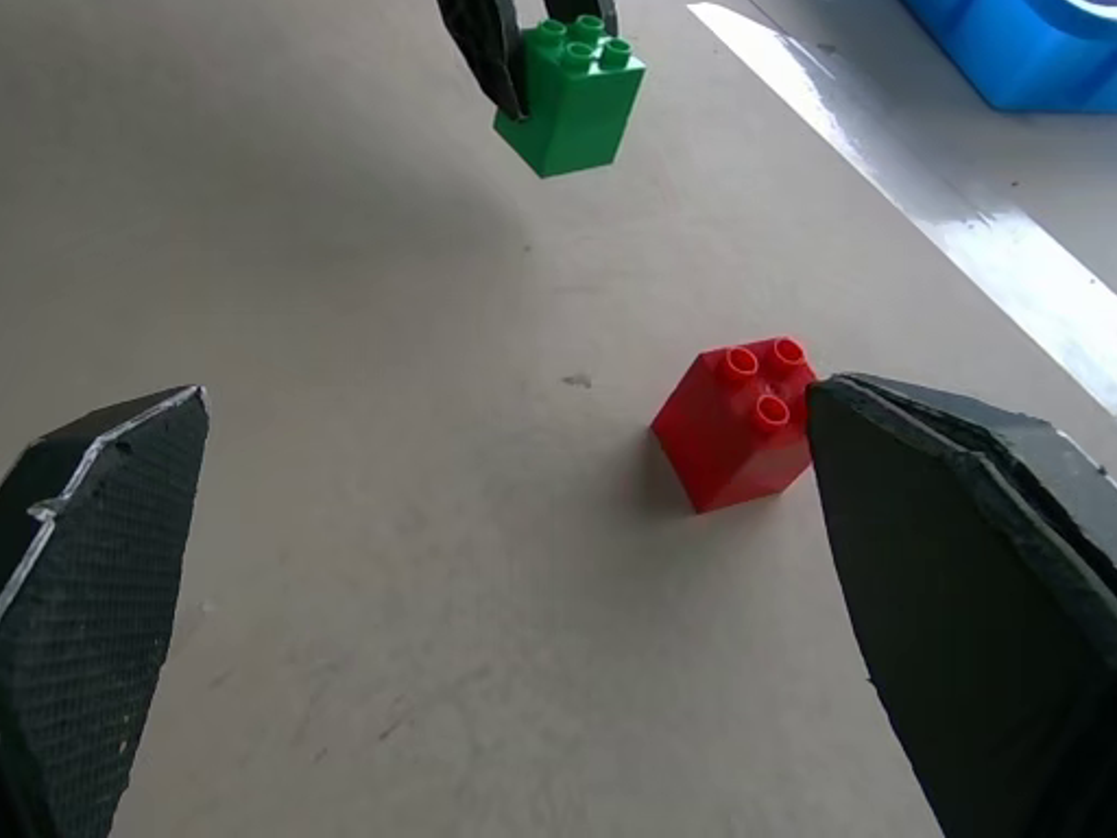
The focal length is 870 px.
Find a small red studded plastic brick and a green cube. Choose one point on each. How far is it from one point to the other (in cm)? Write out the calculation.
Small red studded plastic brick: pixel (734, 424), depth: about 21.6 cm
Green cube: pixel (583, 73), depth: about 26.1 cm
Gap across the image: about 10.5 cm
Depth gap = 26.1 - 21.6 = 4.5 cm
Straight-line distance = sqrt(gap across the image^2 + depth gap^2) = sqrt(10.5^2 + 4.5^2) = 11.4 cm
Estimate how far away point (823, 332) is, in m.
0.284
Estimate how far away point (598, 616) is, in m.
0.206
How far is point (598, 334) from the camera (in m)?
0.263
